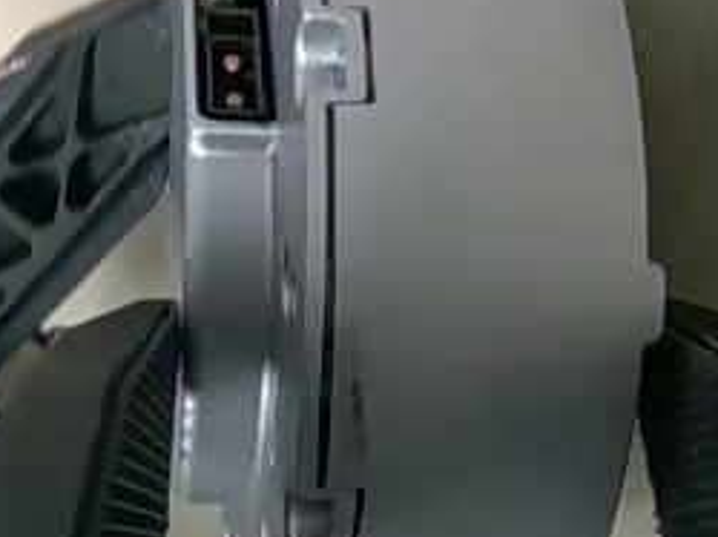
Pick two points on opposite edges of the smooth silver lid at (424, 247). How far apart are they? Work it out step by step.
Actual size ≈ 3.9 cm
Edge pixels: (183, 252), (648, 243)
Size in the image = √((648 - 183)² + (252 - 243)²) = 465 px
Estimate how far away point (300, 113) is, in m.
0.086
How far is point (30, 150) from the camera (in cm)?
14.8
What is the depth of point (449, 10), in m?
0.089
